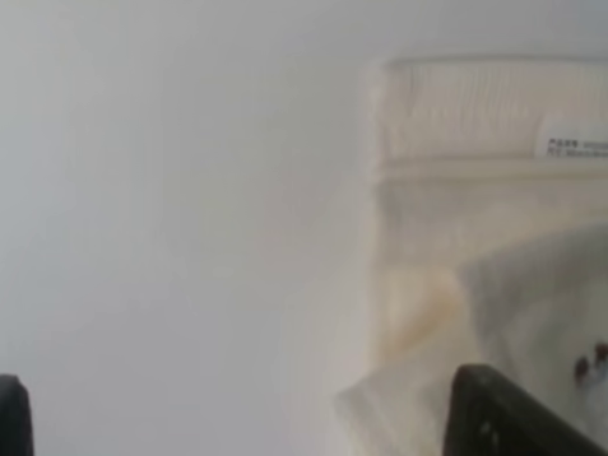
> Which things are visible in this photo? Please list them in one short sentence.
The photo shows a folded cream cloth with a small printed label, a pale surface, and dark gripper parts at the lower edge.
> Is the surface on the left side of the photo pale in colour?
Yes, it is pale.
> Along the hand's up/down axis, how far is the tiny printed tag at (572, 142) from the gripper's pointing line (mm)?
up by 18 mm
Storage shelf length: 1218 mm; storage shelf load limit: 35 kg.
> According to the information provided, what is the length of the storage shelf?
1218 mm
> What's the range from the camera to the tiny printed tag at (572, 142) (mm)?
approximately 188 mm
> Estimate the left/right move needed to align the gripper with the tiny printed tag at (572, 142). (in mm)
right by 85 mm
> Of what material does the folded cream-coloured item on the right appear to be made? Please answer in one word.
Fabric
